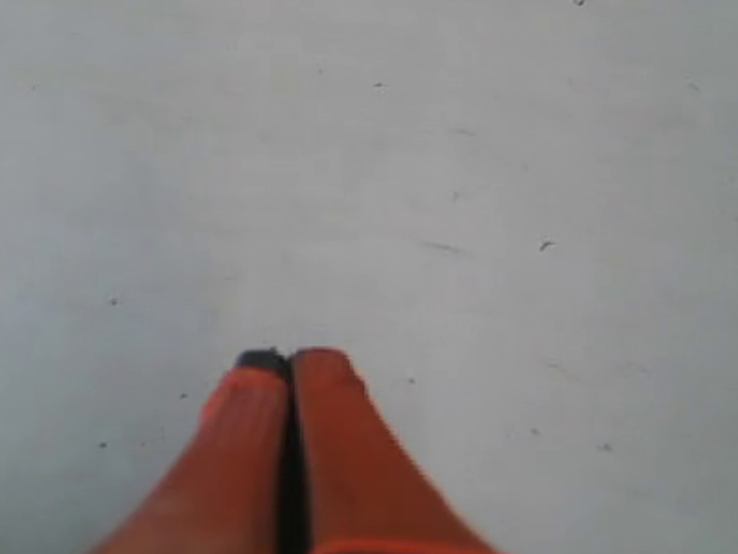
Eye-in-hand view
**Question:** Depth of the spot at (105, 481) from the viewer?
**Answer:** Approx. 30.3 centimetres.

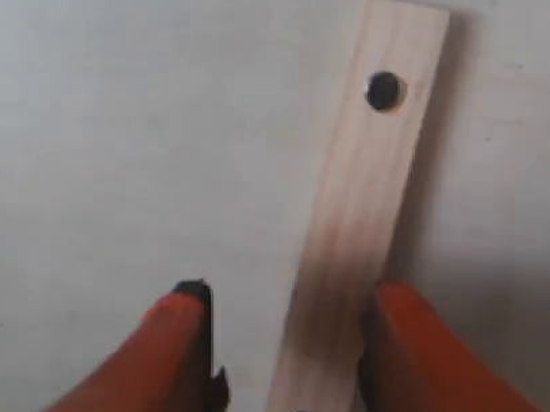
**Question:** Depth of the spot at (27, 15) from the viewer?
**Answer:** Approx. 13.7 centimetres.

